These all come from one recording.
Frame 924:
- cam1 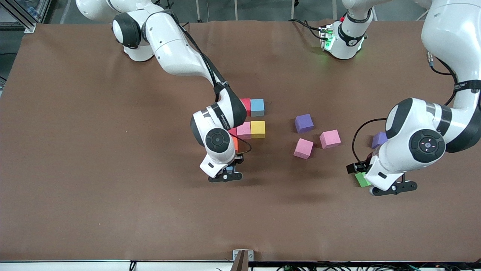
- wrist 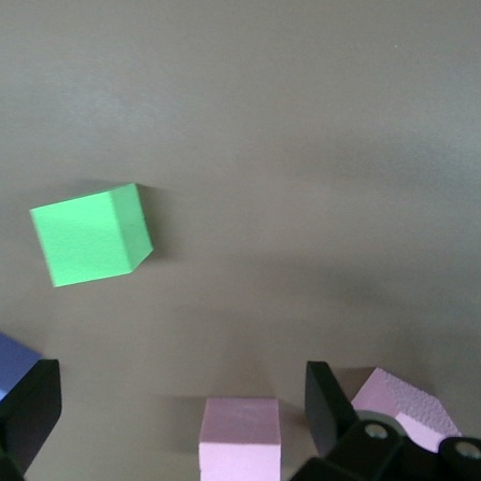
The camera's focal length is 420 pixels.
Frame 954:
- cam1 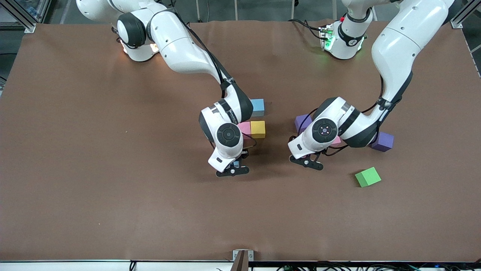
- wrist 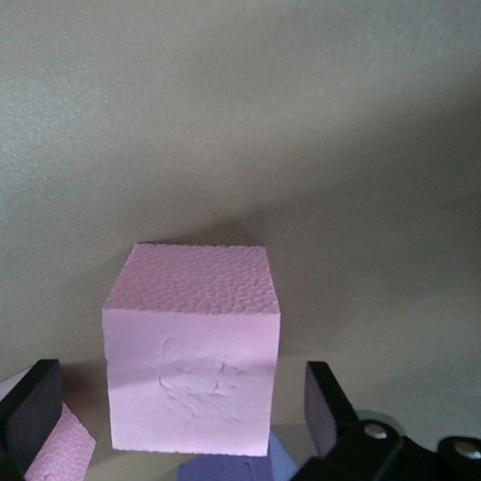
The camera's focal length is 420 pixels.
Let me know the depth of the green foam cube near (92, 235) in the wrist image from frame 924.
292 mm
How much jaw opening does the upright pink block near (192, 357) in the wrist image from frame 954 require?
60 mm
